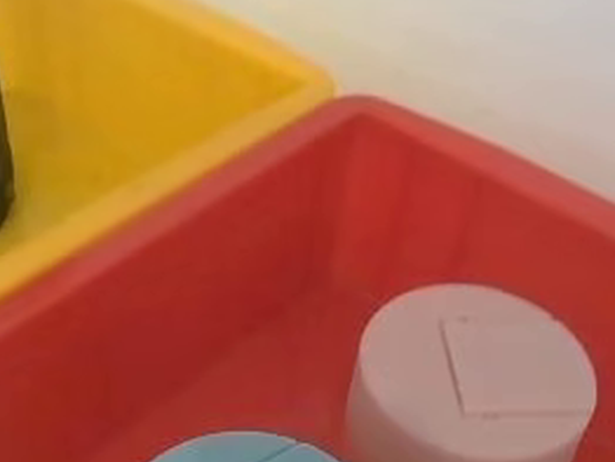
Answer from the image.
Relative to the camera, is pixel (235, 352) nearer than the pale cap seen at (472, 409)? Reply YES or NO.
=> NO
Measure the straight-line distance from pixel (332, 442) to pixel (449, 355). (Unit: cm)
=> 9.4 cm
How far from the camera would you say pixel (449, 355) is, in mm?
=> 190 mm
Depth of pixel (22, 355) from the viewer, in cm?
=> 22.0 cm
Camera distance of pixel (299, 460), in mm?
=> 162 mm
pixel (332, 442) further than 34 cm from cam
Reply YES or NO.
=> NO
